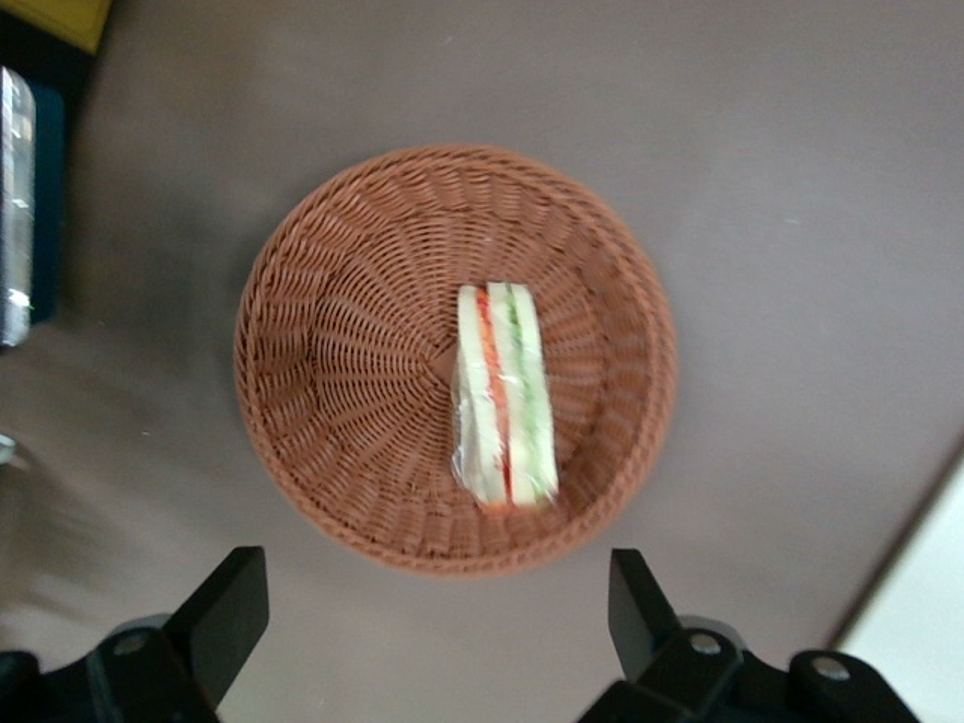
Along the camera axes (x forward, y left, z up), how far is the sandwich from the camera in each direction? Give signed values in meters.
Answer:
(0.348, -0.012, -0.015)
